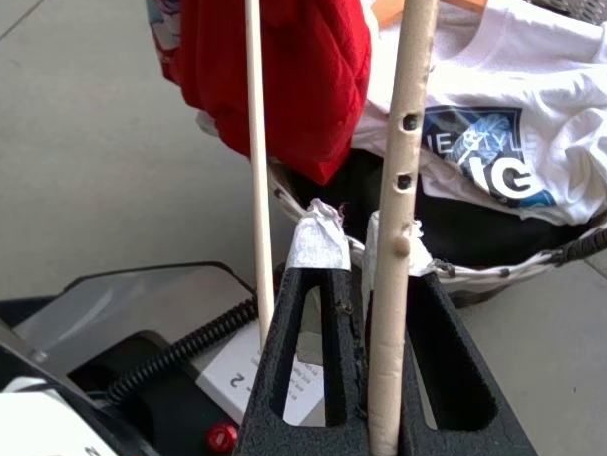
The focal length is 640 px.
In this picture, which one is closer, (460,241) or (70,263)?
(460,241)

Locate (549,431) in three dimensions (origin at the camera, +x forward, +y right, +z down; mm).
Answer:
(812, 314, 259)

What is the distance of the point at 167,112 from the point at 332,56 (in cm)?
60.2

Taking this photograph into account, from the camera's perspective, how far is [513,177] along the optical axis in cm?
55.9

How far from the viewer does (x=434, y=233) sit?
0.570m

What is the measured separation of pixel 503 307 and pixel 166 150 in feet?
1.721

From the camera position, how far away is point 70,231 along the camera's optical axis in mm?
930

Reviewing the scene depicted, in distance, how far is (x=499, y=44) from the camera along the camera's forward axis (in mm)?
603

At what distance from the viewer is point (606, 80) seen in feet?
1.800

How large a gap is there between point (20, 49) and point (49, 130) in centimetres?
15.1

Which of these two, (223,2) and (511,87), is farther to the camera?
(511,87)

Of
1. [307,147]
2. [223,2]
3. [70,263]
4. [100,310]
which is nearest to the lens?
[223,2]

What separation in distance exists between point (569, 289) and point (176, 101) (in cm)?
61.9

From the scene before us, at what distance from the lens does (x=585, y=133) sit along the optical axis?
0.550 m

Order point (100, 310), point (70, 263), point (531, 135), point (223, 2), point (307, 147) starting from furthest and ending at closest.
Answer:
point (70, 263) > point (100, 310) > point (531, 135) > point (307, 147) > point (223, 2)

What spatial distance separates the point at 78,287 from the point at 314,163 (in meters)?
0.295

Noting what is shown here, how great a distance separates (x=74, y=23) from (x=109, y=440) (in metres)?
0.800

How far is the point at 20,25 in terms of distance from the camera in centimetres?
102.9

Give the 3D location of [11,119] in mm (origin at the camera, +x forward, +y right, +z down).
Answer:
(985, -443, -165)

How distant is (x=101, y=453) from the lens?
384mm

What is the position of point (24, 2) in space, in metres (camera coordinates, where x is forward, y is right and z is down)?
(1.040, -0.445, -0.359)

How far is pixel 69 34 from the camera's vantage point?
1019 millimetres
